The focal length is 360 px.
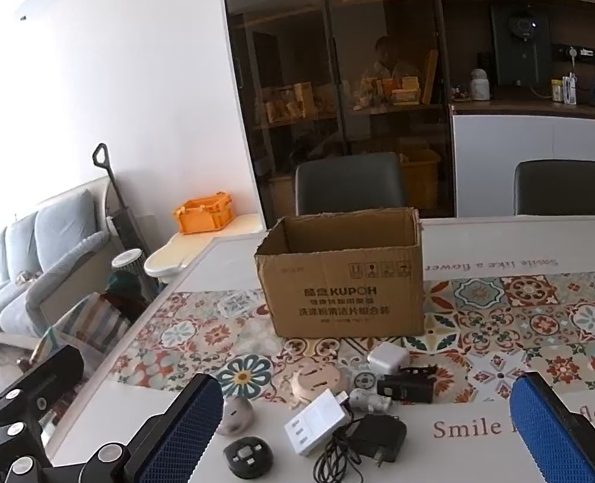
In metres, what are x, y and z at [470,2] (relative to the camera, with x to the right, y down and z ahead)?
(0.705, -1.119, 1.239)

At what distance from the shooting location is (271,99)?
4.842ft

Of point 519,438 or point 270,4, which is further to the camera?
point 270,4

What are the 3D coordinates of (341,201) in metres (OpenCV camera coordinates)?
(0.149, -0.136, 1.229)

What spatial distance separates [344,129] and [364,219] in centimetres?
91.7

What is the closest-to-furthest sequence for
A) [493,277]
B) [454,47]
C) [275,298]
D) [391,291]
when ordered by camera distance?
1. [391,291]
2. [275,298]
3. [493,277]
4. [454,47]

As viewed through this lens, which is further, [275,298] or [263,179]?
[263,179]

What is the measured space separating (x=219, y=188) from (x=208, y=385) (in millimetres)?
2003

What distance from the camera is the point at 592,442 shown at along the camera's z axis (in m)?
0.054

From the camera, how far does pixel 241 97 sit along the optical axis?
4.717 ft

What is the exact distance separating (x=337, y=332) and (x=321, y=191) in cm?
77.4

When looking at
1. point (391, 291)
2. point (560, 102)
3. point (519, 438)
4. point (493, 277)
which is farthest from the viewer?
point (560, 102)

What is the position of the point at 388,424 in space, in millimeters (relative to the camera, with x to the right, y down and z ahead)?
(94, 199, 348)

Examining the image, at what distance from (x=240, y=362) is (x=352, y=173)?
84.6 cm

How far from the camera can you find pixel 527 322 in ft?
1.514

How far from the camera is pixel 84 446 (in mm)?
421

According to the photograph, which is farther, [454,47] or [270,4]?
[454,47]

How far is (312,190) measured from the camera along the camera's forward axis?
125.2cm

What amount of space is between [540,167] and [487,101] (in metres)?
0.555

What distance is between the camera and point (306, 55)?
1.336 m

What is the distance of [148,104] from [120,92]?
25.6 centimetres

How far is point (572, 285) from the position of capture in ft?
1.657

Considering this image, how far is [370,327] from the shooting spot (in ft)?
1.703
